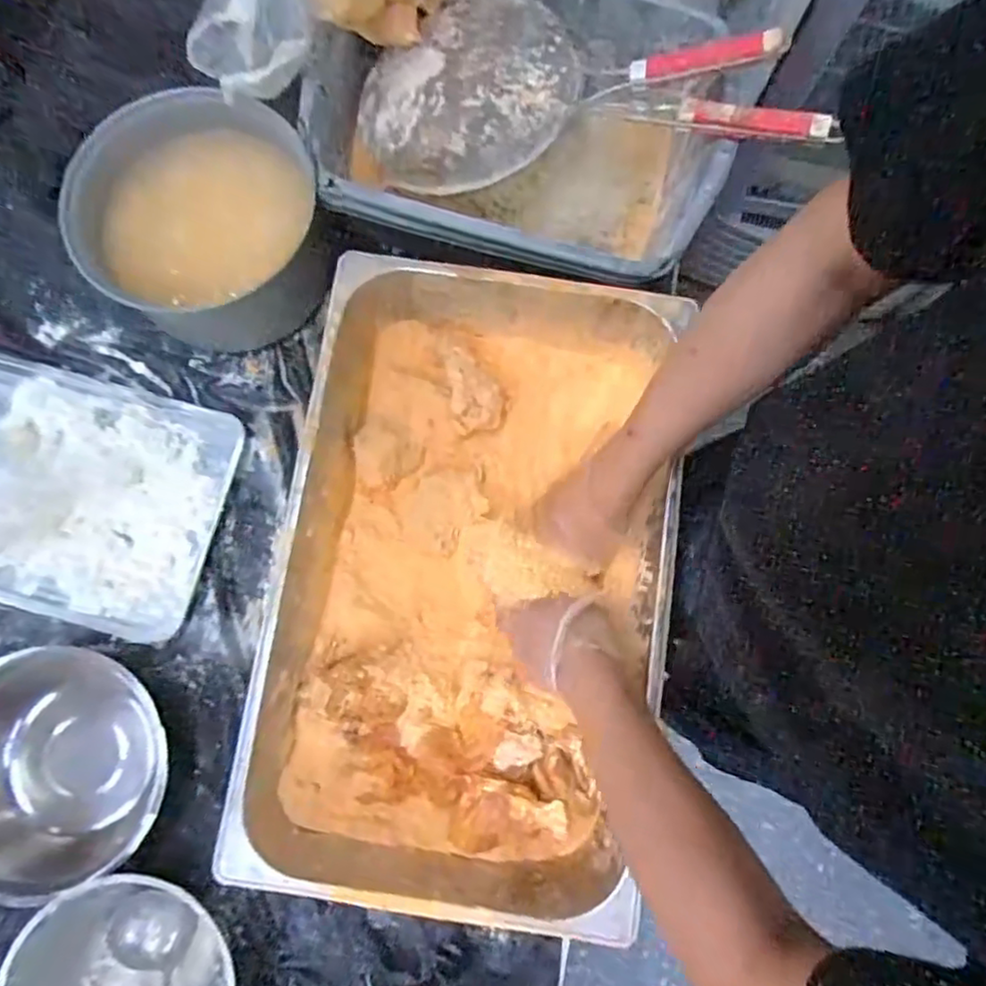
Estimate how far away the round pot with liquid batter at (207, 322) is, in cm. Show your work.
Endpoints: (57, 219), (325, 219)
Physical size ≈ 27.2 cm
Size in pixels = 325 - 57 = 268 px
Focal length ≈ 650 px
Depth = focal length × physical size / size in pixels = 650 × 27.2 / 268 = 66.0 cm
